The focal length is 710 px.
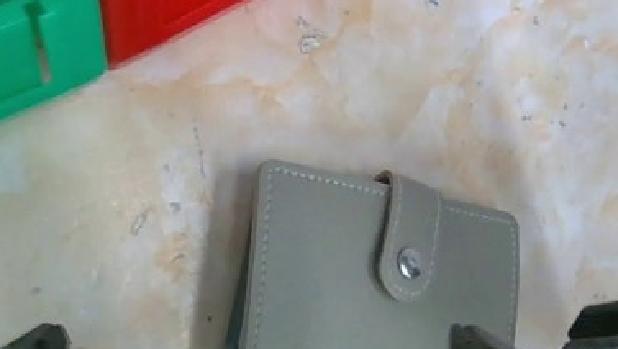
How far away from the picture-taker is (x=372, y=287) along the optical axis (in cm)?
22.2

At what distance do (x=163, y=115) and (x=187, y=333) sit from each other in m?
0.067

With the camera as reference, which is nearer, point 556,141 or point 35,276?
point 35,276

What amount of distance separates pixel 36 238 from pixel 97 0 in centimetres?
7.0

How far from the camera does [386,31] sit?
0.865 ft

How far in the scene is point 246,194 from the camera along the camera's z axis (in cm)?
22.6

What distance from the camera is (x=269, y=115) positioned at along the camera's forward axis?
235 mm

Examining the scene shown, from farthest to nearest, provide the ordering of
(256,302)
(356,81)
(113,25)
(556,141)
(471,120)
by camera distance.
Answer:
(556,141), (471,120), (356,81), (256,302), (113,25)

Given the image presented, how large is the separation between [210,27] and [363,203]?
0.074 meters

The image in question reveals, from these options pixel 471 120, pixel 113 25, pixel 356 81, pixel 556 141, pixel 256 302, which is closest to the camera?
pixel 113 25

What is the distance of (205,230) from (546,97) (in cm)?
16.1

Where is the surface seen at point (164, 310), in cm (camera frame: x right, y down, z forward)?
(-4.3, 4.1, 20.8)

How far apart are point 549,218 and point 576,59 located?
70 millimetres

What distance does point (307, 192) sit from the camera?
0.217m

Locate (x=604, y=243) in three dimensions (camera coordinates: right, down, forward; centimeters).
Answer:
(12.6, 3.0, 31.1)

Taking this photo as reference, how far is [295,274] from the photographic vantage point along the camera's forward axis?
0.209 metres

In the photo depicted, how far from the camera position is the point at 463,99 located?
0.279m

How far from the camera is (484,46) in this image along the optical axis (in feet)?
0.943

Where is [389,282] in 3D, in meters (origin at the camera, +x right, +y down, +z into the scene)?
(0.025, 0.034, 0.222)

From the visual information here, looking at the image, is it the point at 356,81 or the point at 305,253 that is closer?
the point at 305,253

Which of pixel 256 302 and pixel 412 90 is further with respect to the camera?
pixel 412 90

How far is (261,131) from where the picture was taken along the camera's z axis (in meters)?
0.232

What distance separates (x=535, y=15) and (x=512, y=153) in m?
0.060
